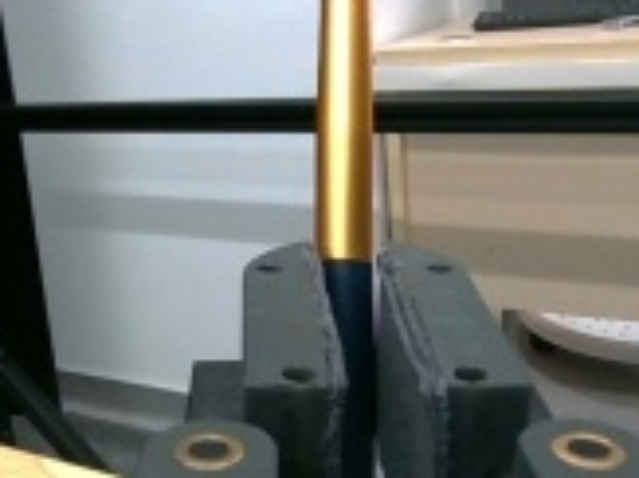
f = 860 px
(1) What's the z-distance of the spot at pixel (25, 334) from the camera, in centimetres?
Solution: 155.7 centimetres
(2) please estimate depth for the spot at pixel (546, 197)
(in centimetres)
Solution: 128.7 centimetres
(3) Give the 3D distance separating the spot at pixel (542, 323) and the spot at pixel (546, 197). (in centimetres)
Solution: 58.6 centimetres
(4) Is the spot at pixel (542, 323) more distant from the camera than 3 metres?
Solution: nope
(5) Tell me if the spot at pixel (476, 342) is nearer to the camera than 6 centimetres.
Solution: nope
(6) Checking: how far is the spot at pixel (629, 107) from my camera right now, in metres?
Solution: 0.903 metres
